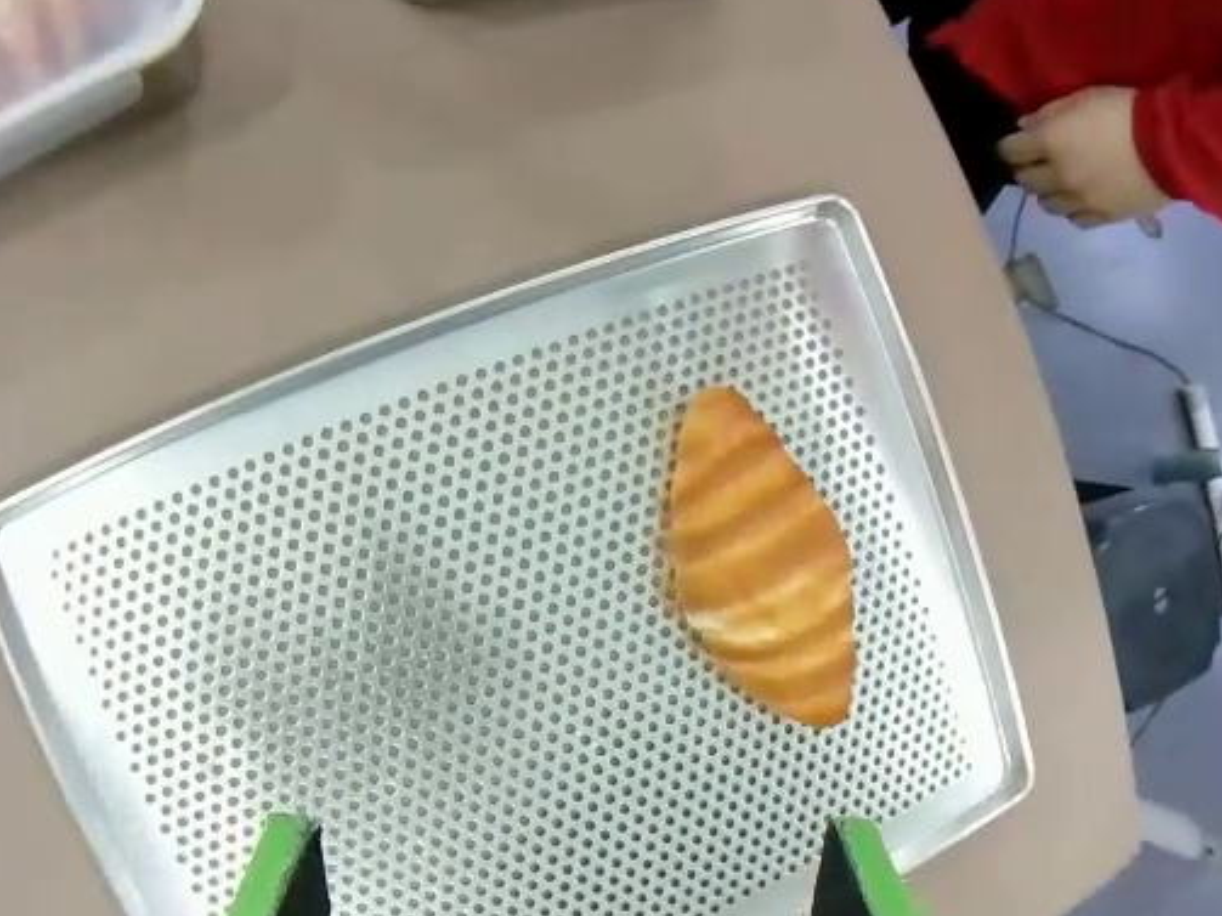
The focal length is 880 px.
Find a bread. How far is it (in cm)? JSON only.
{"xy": [759, 589], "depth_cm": 32.4}
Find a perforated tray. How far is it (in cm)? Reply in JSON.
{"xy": [280, 645], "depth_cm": 33.3}
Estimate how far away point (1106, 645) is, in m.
0.417
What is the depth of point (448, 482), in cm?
34.3
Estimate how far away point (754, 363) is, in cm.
36.7
